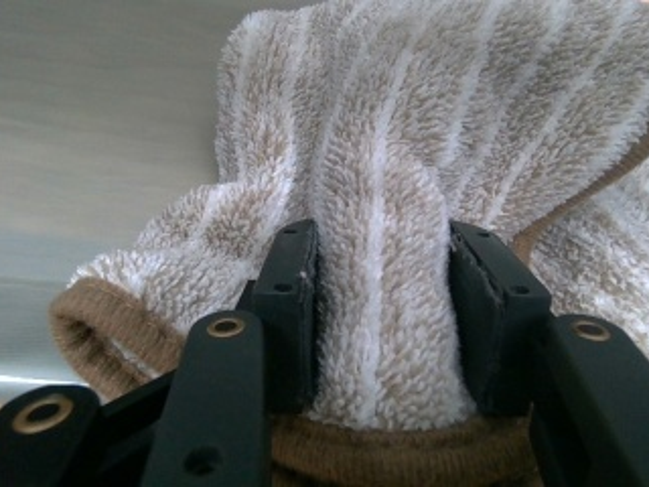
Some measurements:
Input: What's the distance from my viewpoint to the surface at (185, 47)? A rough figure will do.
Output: 17 cm
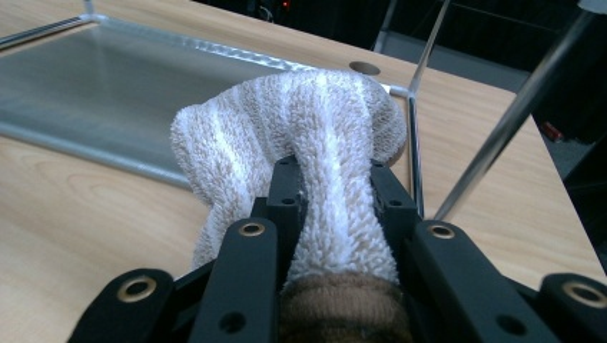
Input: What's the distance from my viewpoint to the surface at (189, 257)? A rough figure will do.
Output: 20 cm
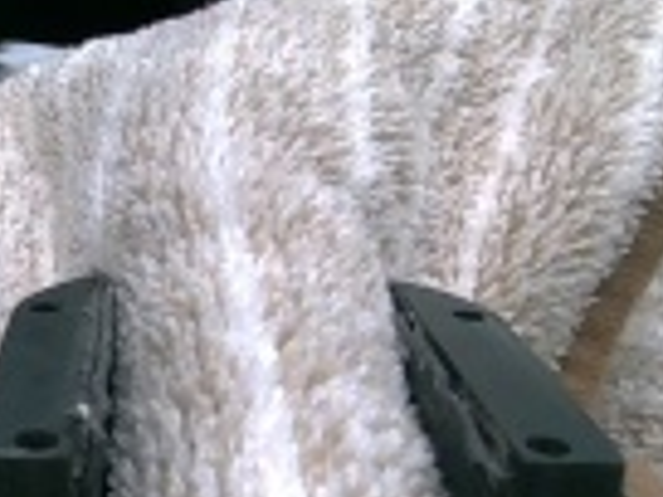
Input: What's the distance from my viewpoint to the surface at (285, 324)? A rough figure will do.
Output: 10 cm
